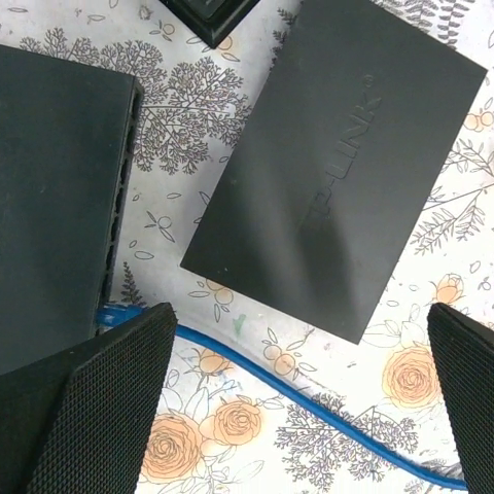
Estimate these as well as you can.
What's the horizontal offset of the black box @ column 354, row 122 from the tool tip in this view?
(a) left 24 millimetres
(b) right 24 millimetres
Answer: (b) right 24 millimetres
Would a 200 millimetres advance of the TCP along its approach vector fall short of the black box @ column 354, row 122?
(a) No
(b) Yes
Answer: (a) No
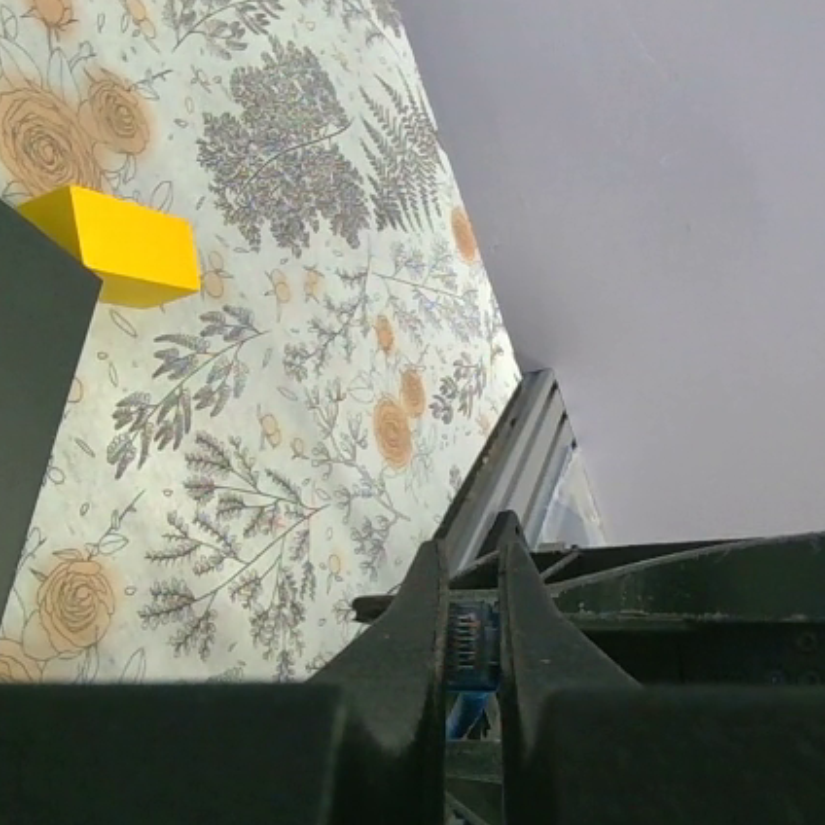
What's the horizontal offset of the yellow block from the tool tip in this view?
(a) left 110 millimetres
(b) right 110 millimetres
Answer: (a) left 110 millimetres
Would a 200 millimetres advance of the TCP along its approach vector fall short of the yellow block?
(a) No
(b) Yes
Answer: (a) No
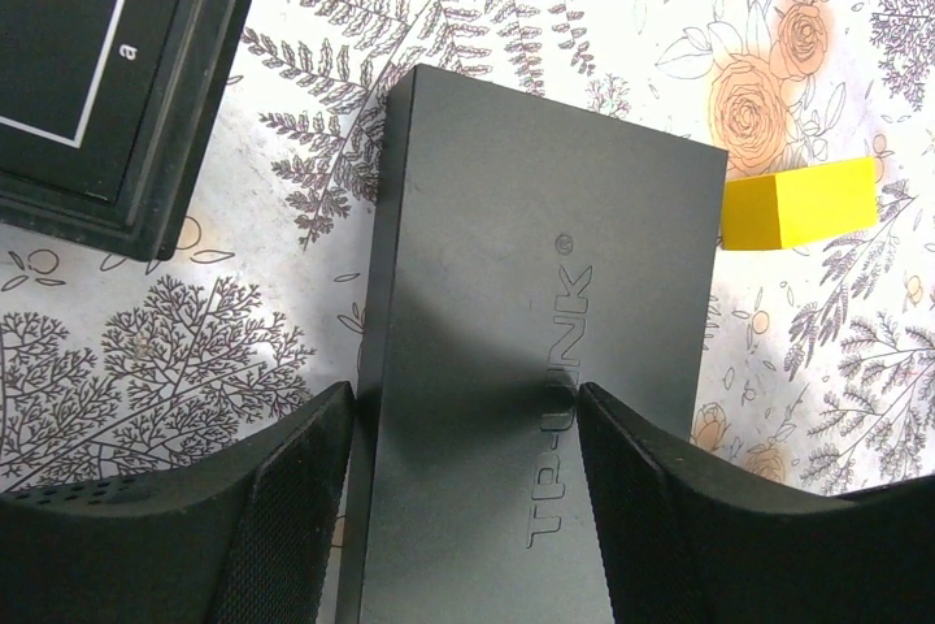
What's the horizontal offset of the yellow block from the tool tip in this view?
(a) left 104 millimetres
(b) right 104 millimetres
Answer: (b) right 104 millimetres
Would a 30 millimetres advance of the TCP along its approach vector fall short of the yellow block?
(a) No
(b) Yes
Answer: (b) Yes
